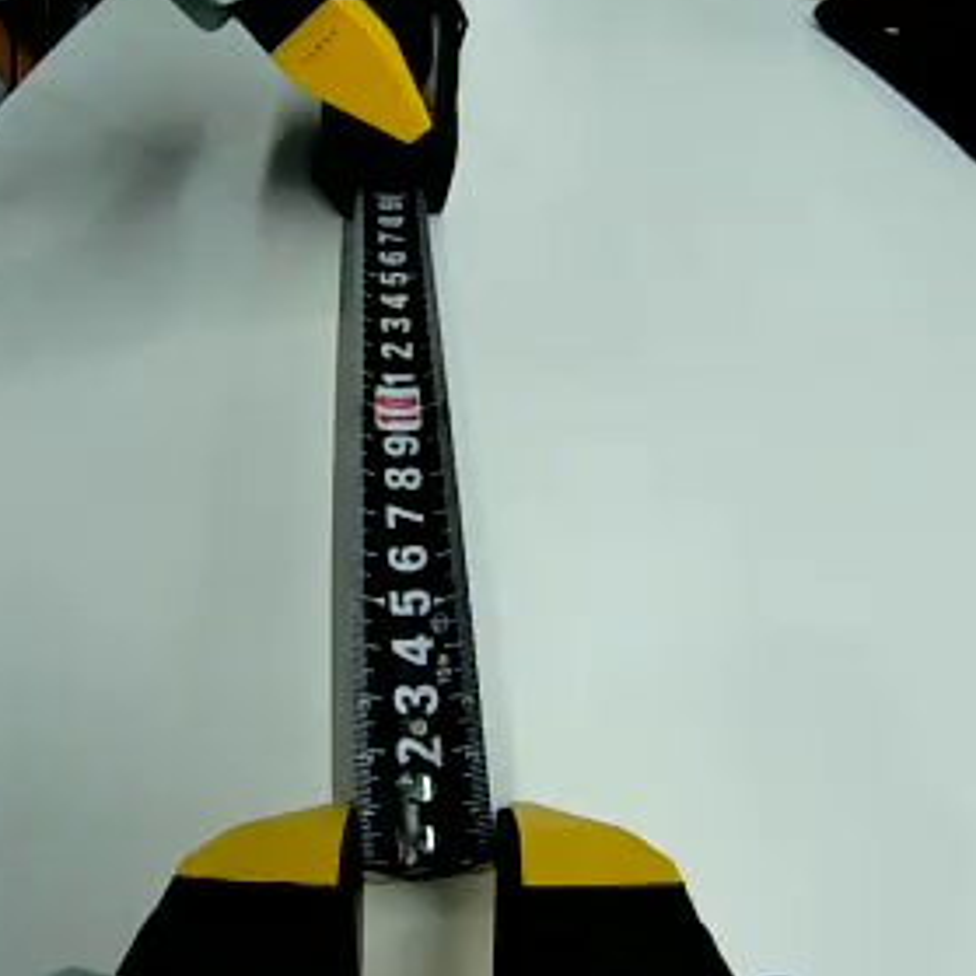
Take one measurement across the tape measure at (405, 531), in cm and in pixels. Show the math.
Actual size ≈ 2.3 cm
Opposite edges: (349, 538), (460, 526)
Apparent size = √((460 - 349)² + (538 - 526)²) = 112 px
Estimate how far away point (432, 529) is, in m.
0.15
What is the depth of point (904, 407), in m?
0.20
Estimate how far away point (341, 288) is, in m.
0.22
